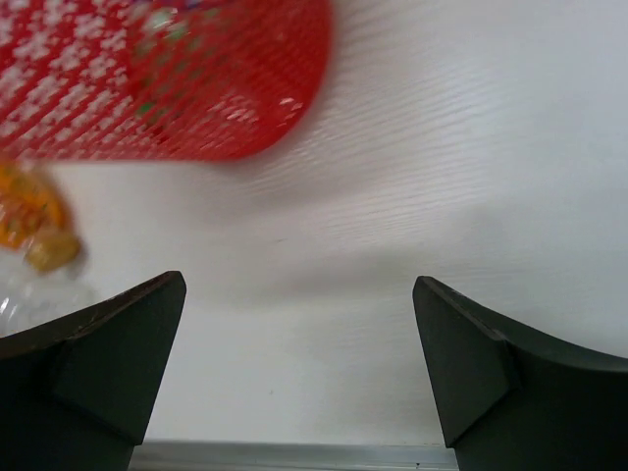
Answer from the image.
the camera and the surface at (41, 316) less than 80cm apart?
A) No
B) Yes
B
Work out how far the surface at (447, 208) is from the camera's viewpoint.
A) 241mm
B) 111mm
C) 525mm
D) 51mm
A
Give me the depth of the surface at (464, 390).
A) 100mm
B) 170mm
A
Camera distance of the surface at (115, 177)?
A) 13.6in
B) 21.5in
A
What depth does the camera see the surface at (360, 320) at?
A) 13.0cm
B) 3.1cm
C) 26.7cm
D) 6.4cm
C
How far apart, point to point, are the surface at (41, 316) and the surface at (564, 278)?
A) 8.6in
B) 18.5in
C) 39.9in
B
